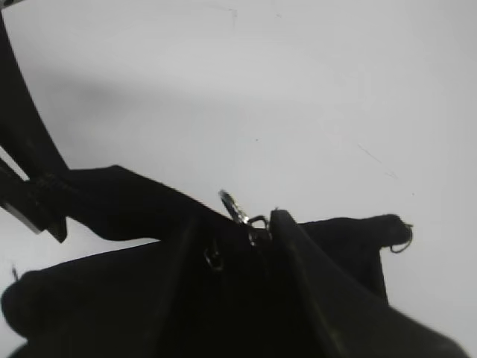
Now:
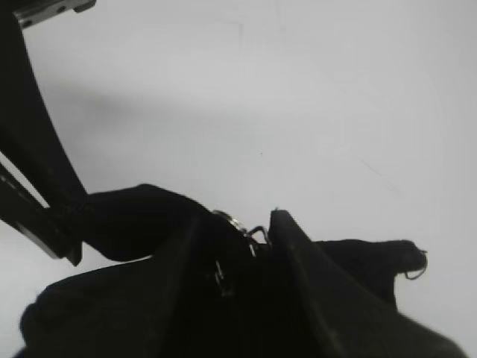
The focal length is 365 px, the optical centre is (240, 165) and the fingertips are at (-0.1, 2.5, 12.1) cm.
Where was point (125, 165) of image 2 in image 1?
[115, 149]
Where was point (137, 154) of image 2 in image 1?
[127, 139]
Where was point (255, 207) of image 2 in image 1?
[250, 191]
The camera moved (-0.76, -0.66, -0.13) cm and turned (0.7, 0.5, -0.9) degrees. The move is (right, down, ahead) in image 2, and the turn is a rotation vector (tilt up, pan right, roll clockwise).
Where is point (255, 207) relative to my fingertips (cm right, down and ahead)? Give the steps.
Same point in image 1: (250, 191)
Lens distortion: small, but the parallax is too slight for a reliable depth
Depth: about 30.0 cm
Right of the camera = (x - centre x) * depth / focal length = (255 - 240) * 30.0 / 365 = 1.2 cm
Down from the camera = (y - centre y) * depth / focal length = (207 - 165) * 30.0 / 365 = 3.5 cm
Offset = (right, down, depth) - fingertips = (1.2, 3.5, 30.0) - (-0.1, 2.5, 12.1) = (1.3, 1.0, 17.9) cm
Between the fingers? no
